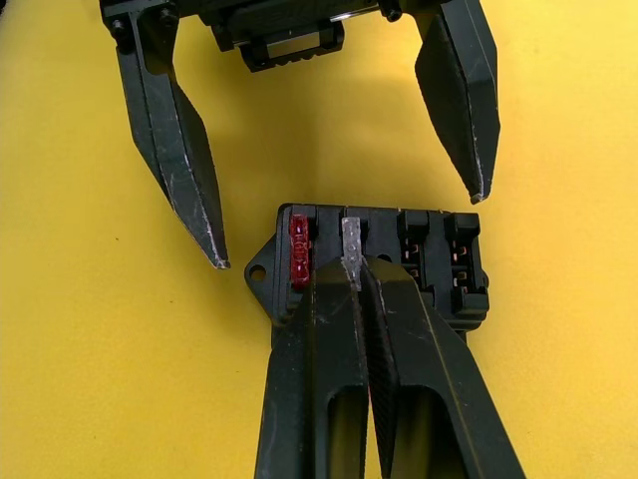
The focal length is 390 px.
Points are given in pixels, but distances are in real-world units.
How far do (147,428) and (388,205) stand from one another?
114 millimetres

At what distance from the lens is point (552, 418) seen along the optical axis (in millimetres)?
133

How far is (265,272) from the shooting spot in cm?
13.6

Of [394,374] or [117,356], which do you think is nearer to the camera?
[394,374]

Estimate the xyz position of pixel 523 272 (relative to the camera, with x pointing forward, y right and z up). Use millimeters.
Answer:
(148, 78, -13)

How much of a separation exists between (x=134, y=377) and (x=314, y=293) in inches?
3.36

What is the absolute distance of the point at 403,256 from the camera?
0.126m

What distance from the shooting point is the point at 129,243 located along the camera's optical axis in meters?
0.137

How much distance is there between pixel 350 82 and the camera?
16.5 centimetres

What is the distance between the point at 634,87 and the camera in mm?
181

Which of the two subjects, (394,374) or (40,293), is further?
(40,293)

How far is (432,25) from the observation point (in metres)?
0.122

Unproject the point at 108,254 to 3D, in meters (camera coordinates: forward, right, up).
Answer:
(0.135, -0.075, -0.006)

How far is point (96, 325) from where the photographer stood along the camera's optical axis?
12.9cm

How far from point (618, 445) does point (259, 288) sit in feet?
0.441

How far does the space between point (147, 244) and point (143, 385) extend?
0.047 metres

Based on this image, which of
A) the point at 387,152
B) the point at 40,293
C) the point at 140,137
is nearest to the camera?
the point at 140,137

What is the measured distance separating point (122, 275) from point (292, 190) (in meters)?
0.068

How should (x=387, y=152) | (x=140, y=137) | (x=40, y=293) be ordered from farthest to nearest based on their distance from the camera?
(x=387, y=152) → (x=40, y=293) → (x=140, y=137)

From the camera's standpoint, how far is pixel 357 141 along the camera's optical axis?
0.520 feet

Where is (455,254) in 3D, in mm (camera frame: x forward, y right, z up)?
(128, 44, -6)

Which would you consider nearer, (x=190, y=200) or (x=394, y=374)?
(x=394, y=374)

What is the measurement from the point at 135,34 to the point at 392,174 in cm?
10.0
